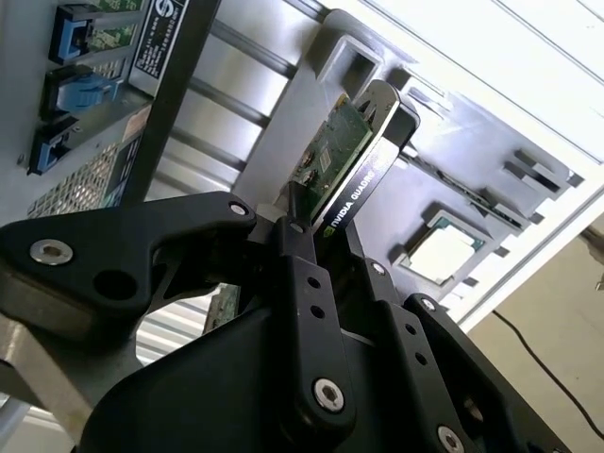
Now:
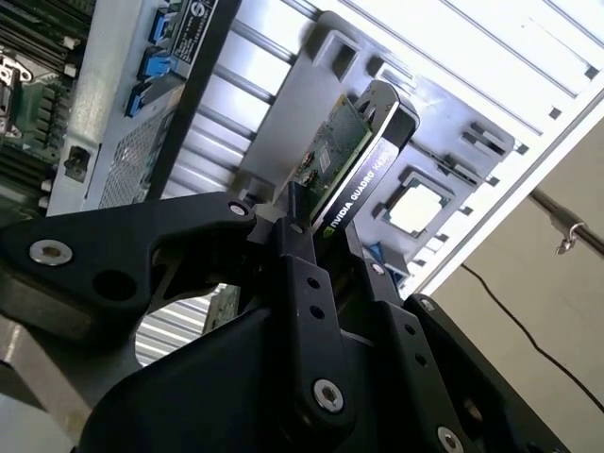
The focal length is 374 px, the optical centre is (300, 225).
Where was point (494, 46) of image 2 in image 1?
[551, 54]
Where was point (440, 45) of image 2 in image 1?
[480, 53]
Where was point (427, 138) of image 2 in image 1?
[459, 169]
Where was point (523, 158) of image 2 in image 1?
[576, 190]
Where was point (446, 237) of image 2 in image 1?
[477, 281]
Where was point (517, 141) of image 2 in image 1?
[570, 171]
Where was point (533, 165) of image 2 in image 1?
[589, 200]
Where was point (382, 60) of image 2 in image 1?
[407, 74]
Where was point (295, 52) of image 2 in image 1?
[294, 62]
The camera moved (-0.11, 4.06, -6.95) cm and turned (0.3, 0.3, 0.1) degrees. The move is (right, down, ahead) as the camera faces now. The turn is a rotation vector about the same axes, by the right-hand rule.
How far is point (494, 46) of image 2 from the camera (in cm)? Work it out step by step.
Match in image 1: (551, 54)
Lens distortion: small
Without the rotation = (551, 54) rotated by (-0.3, -0.3, -0.1) degrees = (547, 57)
Disparity in x = 547 - 494 = 53 px
Pixels from centre = 547 - 300 = 247 px
Depth = (focal length * move right - pixels from centre * move ahead) / disparity = (374 * (-0.11) - 247 * (-6.95)) / 53 = (-41.14 - (-1716.65)) / 53 = 1675.51 / 53 = 31.6 cm
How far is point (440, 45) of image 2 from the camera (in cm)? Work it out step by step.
Match in image 1: (480, 53)
Lens distortion: small
Without the rotation = (480, 53) rotated by (-0.3, -0.3, -0.1) degrees = (477, 55)
Disparity in x = 477 - 440 = 37 px
Pixels from centre = 477 - 300 = 177 px
Depth = (focal length * move right - pixels from centre * move ahead) / disparity = (374 * (-0.11) - 177 * (-6.95)) / 37 = (-41.14 - (-1230.15)) / 37 = 1189.01 / 37 = 32.1 cm
